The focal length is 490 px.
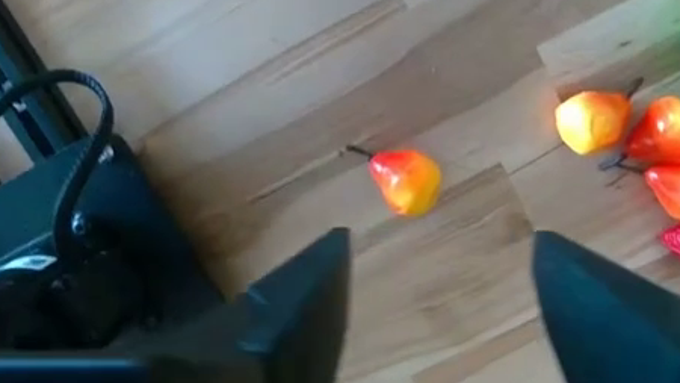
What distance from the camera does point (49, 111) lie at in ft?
0.824

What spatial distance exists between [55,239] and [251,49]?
12.3cm

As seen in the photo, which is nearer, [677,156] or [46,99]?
[677,156]

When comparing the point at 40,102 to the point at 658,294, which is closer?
the point at 658,294

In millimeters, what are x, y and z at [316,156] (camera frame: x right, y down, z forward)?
(-11, -18, 255)

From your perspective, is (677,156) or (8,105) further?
(8,105)

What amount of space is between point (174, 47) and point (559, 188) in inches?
8.23

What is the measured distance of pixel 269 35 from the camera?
0.243 metres

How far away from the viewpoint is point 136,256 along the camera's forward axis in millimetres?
254

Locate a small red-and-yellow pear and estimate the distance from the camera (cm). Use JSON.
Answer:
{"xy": [405, 180], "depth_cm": 22.7}

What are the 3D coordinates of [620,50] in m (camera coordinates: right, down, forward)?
(0.140, -0.070, 0.227)

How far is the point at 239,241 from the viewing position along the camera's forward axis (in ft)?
0.887

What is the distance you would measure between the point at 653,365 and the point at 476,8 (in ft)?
0.675

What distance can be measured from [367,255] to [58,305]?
0.458 feet

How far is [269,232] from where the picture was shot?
267mm

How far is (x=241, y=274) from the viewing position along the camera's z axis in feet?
0.903

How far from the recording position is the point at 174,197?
26.8cm

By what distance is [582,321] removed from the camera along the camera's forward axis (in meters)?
0.077
